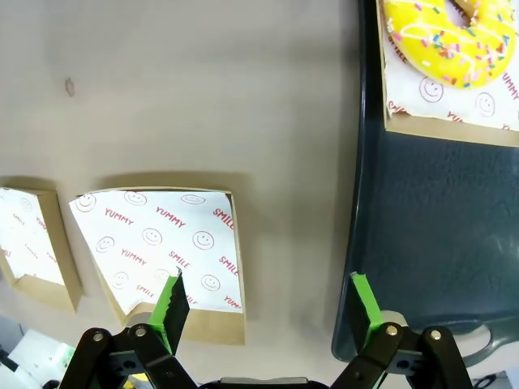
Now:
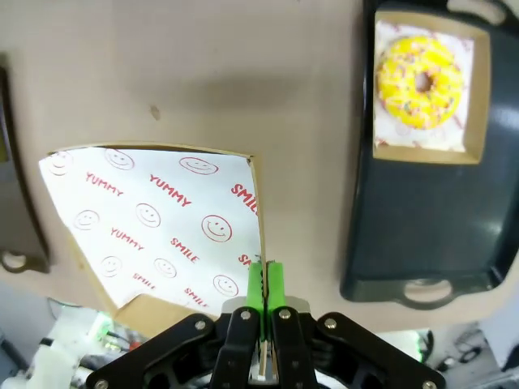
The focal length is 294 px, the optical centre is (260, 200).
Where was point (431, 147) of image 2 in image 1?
[476, 123]
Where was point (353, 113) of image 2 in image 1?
[348, 68]
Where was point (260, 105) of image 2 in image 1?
[199, 61]
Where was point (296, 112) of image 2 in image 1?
[254, 67]
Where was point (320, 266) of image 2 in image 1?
[304, 311]
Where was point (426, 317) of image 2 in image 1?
hidden
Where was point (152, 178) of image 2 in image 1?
moved
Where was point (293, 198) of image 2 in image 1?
[256, 208]
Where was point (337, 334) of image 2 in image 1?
on the gripper
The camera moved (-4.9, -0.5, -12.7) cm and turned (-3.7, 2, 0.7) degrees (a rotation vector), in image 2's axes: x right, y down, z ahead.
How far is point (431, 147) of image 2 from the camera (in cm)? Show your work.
In image 1: (476, 123)
Lens distortion: too large to triangulate
Estimated depth ≈ 28.4 cm
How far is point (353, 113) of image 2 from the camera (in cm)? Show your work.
In image 1: (348, 68)
Lens distortion: too large to triangulate
Estimated depth ≈ 29.5 cm
